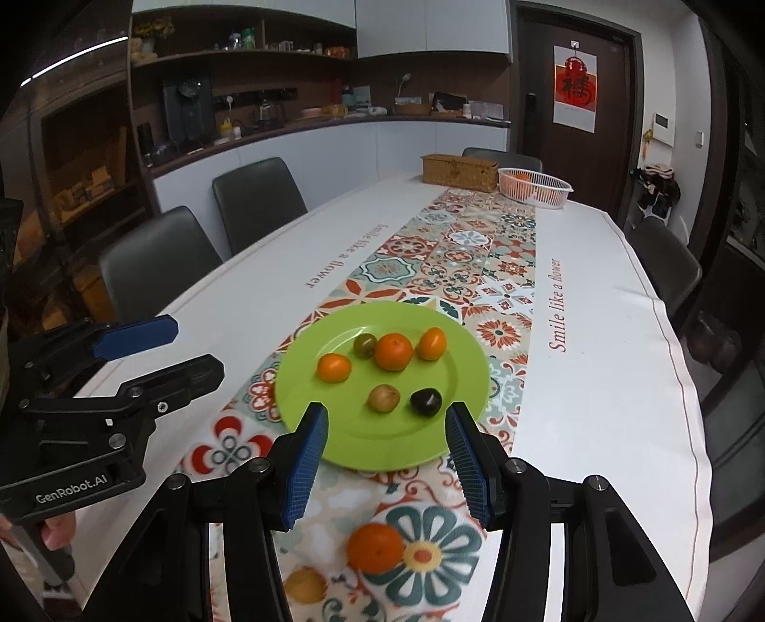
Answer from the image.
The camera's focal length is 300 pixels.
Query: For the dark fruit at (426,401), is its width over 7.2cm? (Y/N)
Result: N
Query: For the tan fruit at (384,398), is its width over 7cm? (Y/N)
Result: N
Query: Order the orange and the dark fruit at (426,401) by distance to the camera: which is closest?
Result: orange
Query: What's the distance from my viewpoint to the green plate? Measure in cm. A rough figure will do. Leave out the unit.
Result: 24
